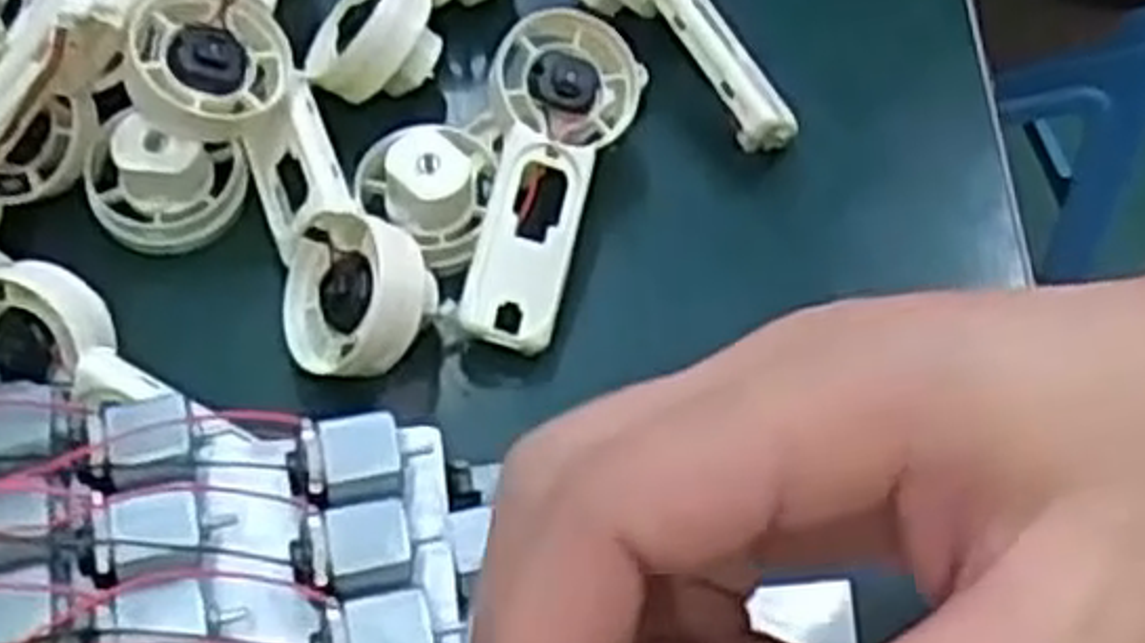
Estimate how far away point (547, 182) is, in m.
0.36
